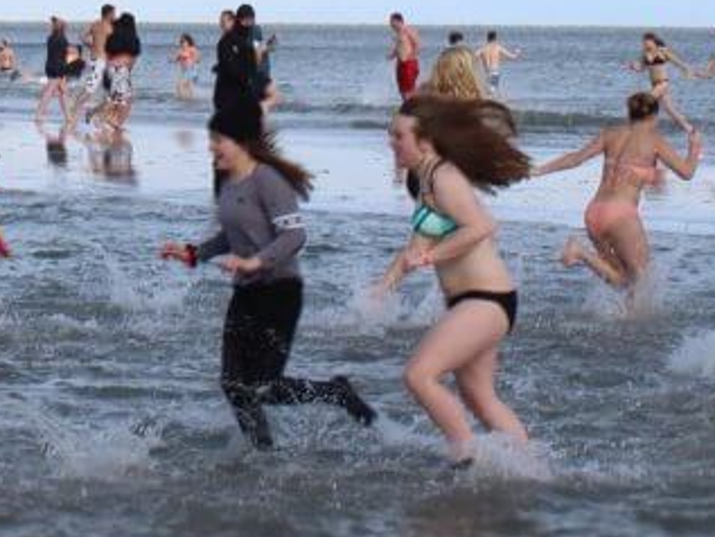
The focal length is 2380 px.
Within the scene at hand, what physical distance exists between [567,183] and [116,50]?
9.81 m

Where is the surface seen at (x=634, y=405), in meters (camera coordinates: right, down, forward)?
(1.27, 0.62, 10.98)

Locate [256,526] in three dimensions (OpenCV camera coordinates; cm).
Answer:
(-35, 89, 822)

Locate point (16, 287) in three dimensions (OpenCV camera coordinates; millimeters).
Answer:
(-2205, 126, 15317)

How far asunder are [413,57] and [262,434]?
24866 millimetres

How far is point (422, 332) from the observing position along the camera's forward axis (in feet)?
44.4

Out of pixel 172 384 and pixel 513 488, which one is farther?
pixel 172 384

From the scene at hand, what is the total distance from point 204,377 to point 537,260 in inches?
233

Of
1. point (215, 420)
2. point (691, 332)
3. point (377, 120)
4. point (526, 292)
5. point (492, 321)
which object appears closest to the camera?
point (492, 321)

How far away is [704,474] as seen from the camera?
9.22m

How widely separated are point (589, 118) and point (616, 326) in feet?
93.2

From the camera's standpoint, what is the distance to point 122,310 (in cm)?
1437

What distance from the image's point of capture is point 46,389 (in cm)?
1132

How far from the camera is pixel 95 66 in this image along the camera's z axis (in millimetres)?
34358

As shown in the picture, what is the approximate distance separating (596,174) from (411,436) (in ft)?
52.9

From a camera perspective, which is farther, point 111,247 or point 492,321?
point 111,247

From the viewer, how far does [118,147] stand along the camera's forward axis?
30.1 metres

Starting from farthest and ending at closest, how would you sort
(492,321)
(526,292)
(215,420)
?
(526,292)
(215,420)
(492,321)

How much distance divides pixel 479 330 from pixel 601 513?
30.7 inches

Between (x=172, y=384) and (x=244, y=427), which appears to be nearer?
(x=244, y=427)

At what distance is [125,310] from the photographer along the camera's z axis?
14367mm

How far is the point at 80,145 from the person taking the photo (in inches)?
1196

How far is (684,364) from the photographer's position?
11960 mm
